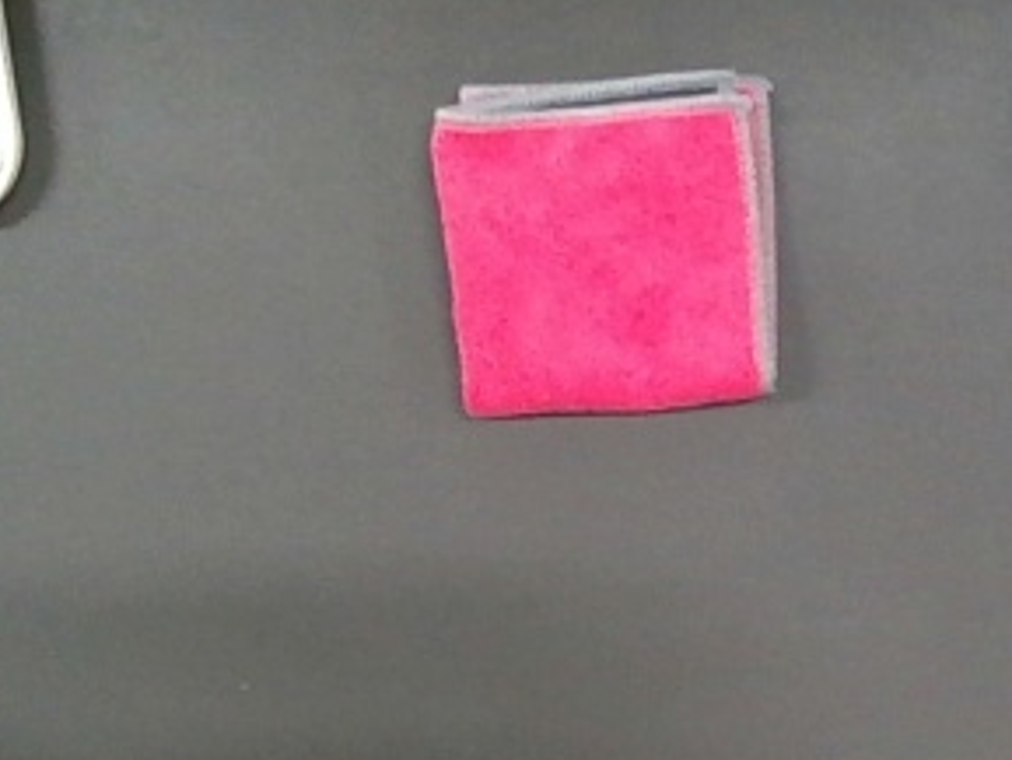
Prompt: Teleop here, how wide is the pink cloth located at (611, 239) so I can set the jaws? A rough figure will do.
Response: 12 centimeters.

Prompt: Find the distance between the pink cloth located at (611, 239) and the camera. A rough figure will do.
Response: 51 centimeters.

